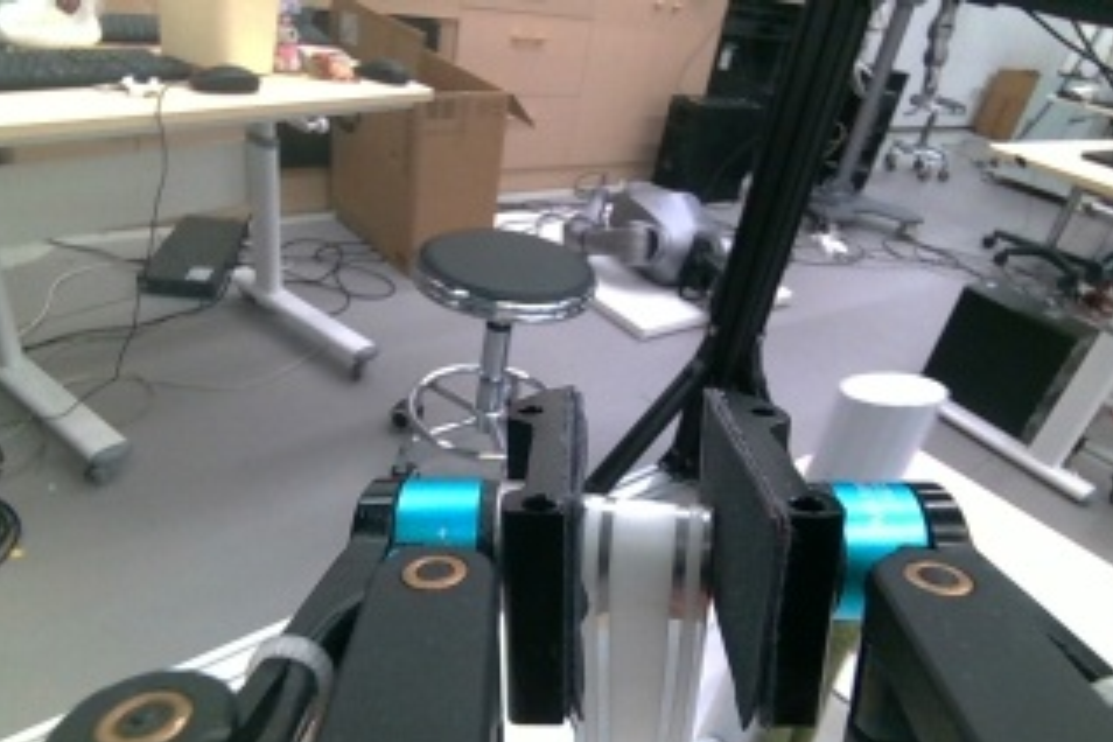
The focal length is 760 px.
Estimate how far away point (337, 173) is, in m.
2.389
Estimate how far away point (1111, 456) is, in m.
1.859
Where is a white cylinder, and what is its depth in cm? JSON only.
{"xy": [890, 404], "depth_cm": 15.2}
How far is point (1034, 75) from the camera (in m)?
4.565
